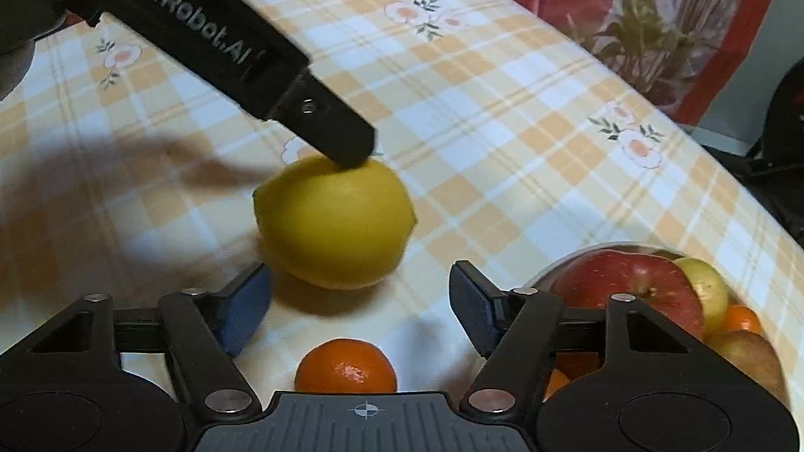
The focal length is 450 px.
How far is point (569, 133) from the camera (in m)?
0.280
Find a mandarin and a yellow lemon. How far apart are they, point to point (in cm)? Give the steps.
Mandarin: at (347, 367), depth ≈ 14.0 cm
Yellow lemon: at (334, 220), depth ≈ 14.2 cm
Gap across the image ≈ 5.0 cm
Depth gap = 14.2 - 14.0 = 0.2 cm
Distance = √(gap across the image² + depth gap²) = √(5.0² + 0.2²) = 5.0 cm
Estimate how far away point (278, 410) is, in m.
0.056
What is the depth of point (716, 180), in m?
0.270
